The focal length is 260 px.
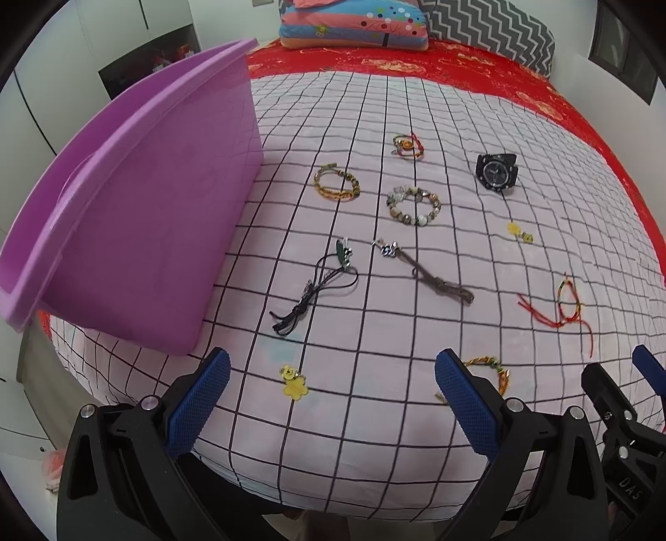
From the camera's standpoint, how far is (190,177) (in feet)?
0.551

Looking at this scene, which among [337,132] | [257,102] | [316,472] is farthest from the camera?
[257,102]

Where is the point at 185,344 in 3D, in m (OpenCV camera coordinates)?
(-0.136, 0.061, 0.201)

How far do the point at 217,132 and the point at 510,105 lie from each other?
76.3 centimetres

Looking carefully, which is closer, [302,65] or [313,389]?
[313,389]

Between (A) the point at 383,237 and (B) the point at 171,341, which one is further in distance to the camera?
(A) the point at 383,237

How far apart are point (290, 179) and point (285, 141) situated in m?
0.099

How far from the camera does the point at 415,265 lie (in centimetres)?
24.7

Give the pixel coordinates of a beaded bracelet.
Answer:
(413, 205)

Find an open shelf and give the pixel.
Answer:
(146, 67)

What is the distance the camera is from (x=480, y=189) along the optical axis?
304 millimetres

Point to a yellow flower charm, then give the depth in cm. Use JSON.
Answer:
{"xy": [294, 382], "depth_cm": 20.3}

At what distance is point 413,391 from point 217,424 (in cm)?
17.6

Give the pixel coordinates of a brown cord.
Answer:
(429, 278)

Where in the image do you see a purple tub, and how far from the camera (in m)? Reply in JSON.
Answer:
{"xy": [125, 208], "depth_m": 0.107}

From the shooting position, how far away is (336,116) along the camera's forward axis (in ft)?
1.305

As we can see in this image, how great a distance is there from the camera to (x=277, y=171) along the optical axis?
1.059 ft

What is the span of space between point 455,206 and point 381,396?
0.240 meters

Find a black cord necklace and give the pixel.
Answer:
[321, 287]

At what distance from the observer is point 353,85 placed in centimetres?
47.9

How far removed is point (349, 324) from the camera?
22.5 cm

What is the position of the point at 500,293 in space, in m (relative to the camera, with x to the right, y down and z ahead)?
(0.176, 0.016, 0.227)

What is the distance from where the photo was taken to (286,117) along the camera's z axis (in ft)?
1.321
